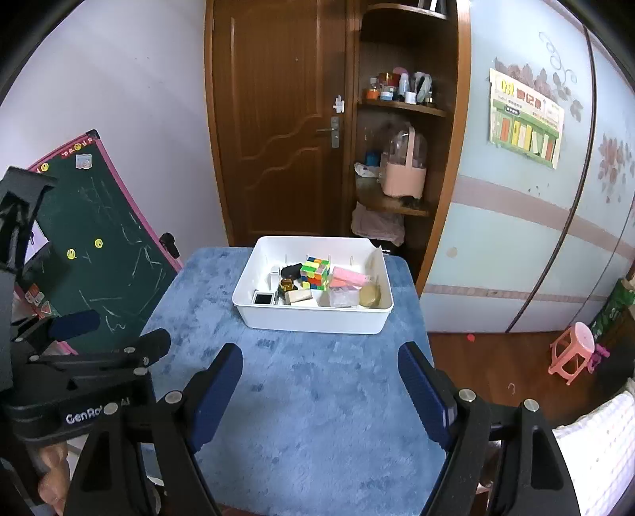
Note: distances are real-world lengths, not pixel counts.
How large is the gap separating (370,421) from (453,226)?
2.642 feet

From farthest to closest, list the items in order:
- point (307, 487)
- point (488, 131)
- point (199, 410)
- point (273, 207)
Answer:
point (273, 207), point (488, 131), point (307, 487), point (199, 410)

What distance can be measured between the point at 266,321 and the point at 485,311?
1.219 meters

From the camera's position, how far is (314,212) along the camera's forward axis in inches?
61.62

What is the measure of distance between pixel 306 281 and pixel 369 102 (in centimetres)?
68.2

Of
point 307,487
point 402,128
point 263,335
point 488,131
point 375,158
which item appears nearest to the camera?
point 307,487

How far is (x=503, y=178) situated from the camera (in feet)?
2.231

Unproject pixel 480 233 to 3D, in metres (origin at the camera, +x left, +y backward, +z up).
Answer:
(-0.666, -0.854, 0.195)

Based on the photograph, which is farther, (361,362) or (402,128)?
(402,128)

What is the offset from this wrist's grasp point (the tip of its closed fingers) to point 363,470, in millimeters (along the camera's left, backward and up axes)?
(-63, -159, -253)

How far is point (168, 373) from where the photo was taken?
401mm

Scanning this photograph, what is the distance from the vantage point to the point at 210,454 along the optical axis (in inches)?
11.59

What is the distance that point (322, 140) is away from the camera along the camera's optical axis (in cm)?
124.7

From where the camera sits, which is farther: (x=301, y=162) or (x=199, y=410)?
(x=301, y=162)

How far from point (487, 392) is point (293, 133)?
1797 mm

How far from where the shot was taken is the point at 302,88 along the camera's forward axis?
1.048m

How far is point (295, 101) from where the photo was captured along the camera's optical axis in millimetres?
1106

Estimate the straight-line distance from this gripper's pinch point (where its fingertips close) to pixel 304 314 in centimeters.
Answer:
32.5

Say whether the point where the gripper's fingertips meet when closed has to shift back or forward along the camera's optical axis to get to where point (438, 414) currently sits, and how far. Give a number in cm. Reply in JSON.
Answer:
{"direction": "back", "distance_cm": 5.7}

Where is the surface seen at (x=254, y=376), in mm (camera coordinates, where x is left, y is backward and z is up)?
(123, -415, -177)

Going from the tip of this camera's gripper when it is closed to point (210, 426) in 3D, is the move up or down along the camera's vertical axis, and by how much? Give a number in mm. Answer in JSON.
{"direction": "down", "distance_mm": 19}

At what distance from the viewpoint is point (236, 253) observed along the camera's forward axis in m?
0.712

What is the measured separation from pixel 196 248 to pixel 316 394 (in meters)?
1.285

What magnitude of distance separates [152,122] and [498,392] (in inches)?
85.67

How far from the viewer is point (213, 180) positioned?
1410mm

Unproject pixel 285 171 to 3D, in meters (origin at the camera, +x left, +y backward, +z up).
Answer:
(0.223, -1.398, 0.673)
